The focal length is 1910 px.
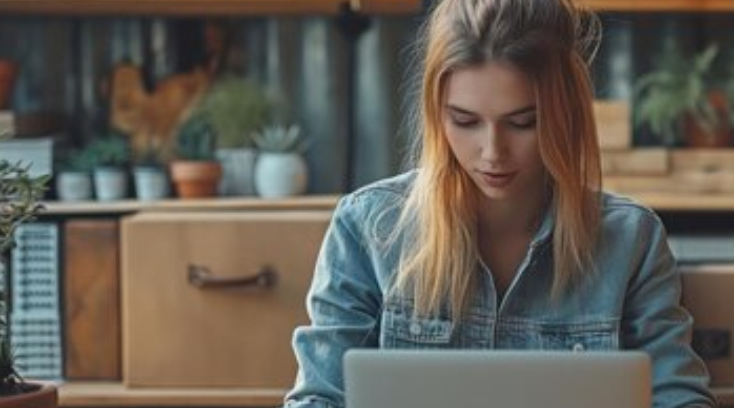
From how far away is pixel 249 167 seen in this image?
3.90 metres

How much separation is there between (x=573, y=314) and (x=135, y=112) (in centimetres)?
182

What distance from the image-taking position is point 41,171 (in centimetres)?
374

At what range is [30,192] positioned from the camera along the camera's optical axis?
2024 mm

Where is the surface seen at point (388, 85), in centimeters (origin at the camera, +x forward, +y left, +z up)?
(405, -4, 25)

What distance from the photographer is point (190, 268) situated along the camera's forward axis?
3.62 metres

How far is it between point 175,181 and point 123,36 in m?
0.41

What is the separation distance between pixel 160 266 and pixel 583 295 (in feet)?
4.55

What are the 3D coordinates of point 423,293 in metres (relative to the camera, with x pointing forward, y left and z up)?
(2.41, -0.07, -0.11)

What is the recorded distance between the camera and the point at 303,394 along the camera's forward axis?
2.39 m

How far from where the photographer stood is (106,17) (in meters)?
4.07

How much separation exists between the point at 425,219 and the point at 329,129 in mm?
1652

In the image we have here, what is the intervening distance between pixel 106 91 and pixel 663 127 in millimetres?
1175

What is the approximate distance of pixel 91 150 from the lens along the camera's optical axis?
3.86 metres

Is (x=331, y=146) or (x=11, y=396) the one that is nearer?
(x=11, y=396)

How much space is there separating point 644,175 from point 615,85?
0.36 metres

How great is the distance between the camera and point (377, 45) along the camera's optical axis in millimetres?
4043

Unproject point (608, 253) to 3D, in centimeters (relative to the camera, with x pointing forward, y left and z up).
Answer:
(244, -31, -6)

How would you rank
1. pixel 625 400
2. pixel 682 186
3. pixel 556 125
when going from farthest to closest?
pixel 682 186 → pixel 556 125 → pixel 625 400

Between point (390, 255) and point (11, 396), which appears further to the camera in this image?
point (390, 255)

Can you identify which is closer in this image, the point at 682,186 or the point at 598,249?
the point at 598,249

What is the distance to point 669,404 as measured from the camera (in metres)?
2.32

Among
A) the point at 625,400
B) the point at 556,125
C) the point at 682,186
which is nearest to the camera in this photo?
the point at 625,400
